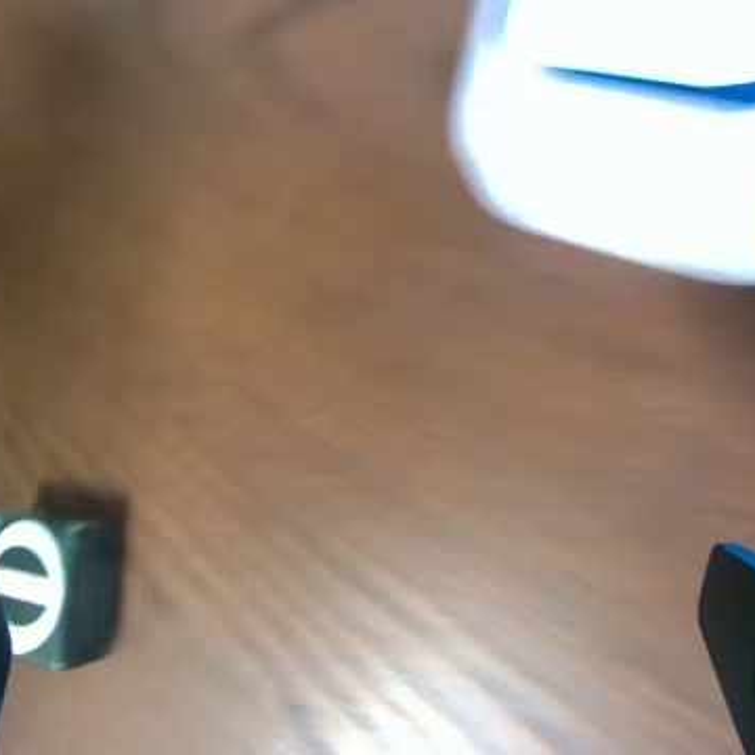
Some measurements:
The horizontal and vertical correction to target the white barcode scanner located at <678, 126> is 0.076 metres right and 0.059 metres up.
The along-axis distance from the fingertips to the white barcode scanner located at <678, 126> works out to 0.089 metres.
